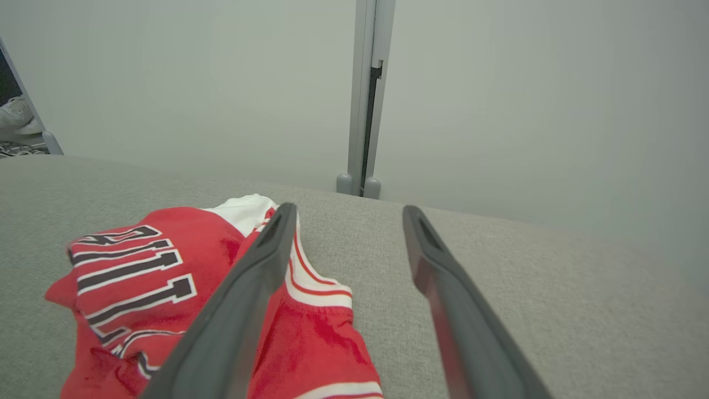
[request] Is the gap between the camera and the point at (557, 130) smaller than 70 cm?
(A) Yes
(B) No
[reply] (A)
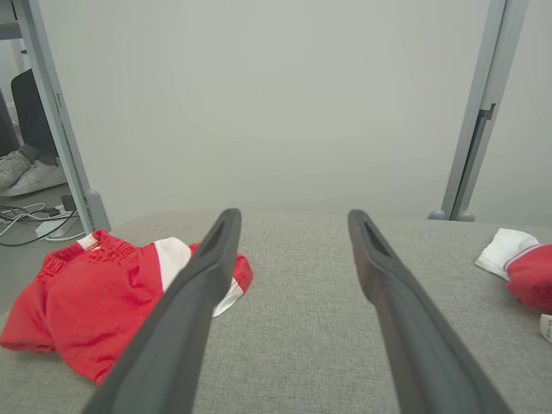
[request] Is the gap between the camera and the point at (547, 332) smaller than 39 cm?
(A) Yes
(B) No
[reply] (A)
